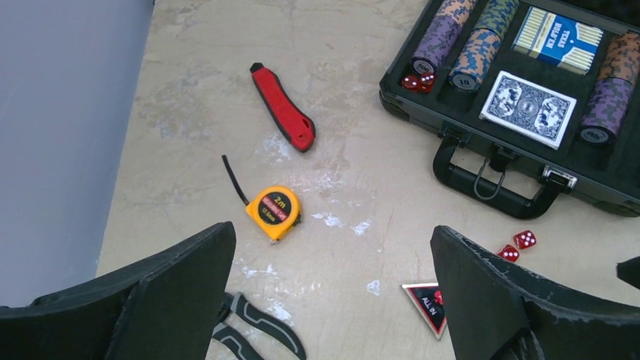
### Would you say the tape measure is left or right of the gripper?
Left

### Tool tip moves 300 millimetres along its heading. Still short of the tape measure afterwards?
Nope

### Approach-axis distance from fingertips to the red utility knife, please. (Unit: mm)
~275 millimetres

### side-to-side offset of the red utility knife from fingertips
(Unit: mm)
80 millimetres to the left

